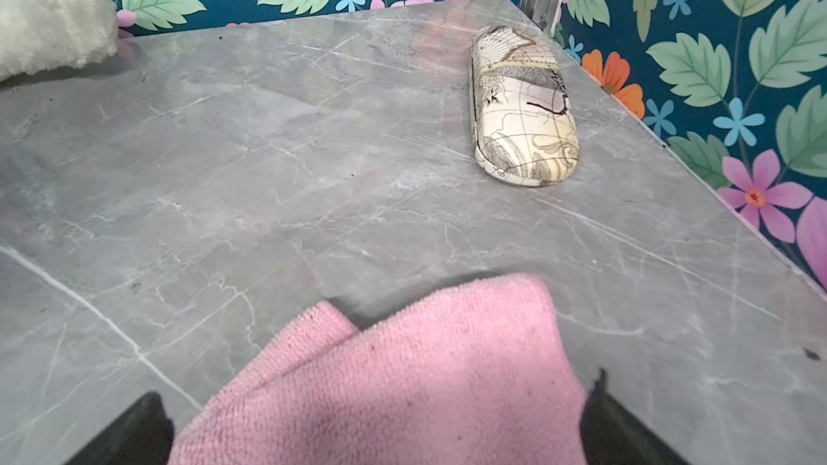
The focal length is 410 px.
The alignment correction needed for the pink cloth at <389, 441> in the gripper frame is 0.9cm right and 4.4cm down.
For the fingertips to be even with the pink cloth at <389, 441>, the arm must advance 2.3cm.
